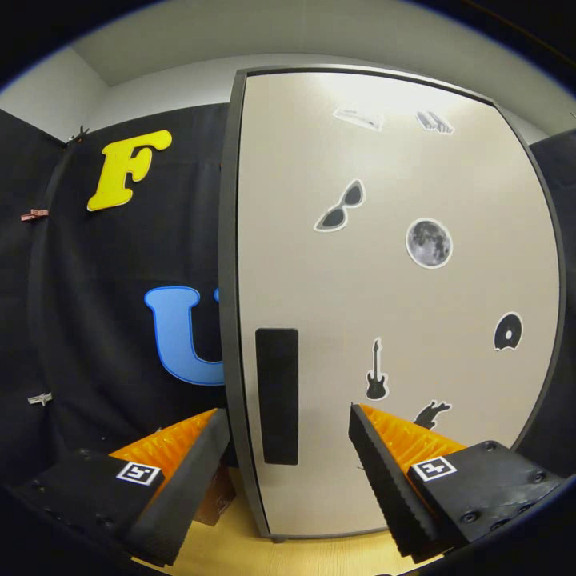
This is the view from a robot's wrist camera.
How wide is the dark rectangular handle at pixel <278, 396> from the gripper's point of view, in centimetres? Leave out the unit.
3.3
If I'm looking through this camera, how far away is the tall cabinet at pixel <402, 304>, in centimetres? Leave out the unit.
20.1
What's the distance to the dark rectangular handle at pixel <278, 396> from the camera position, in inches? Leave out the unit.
8.1
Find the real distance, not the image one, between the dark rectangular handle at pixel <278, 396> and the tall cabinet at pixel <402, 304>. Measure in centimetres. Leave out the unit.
13.5
